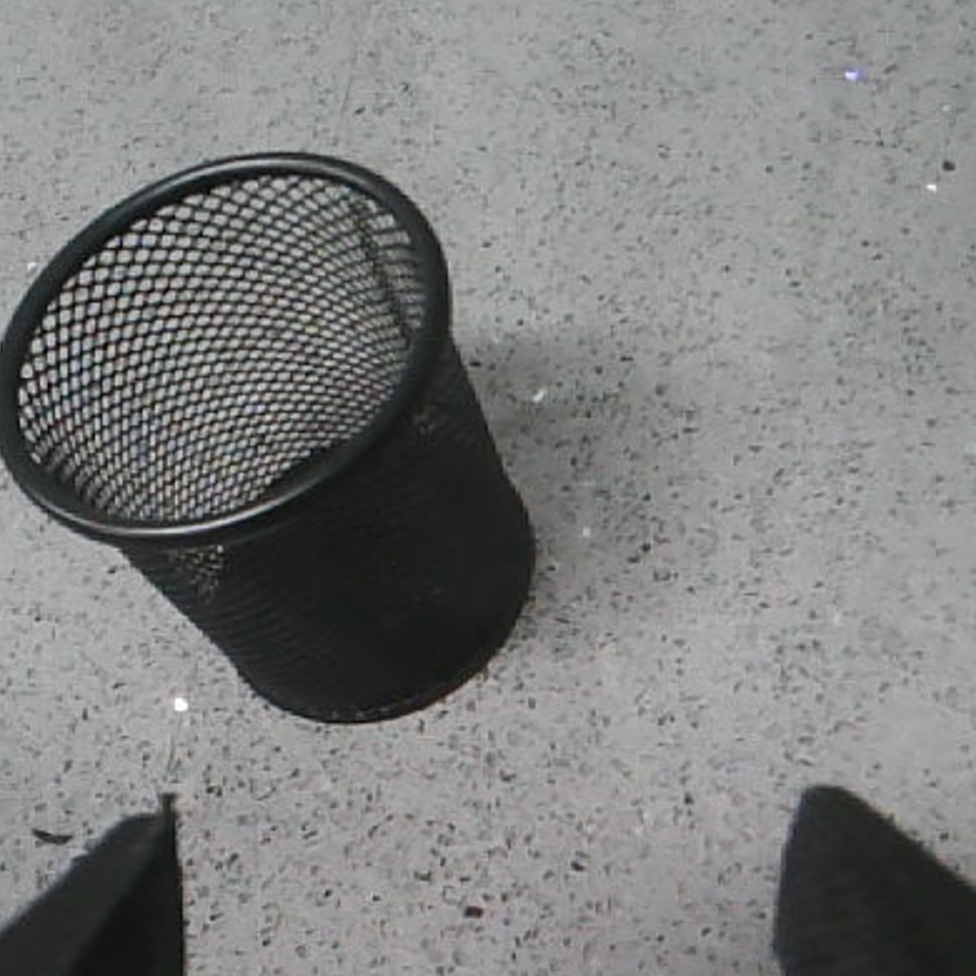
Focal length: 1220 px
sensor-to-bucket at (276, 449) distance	312 millimetres
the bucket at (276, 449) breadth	82 millimetres
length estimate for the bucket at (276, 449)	123 millimetres
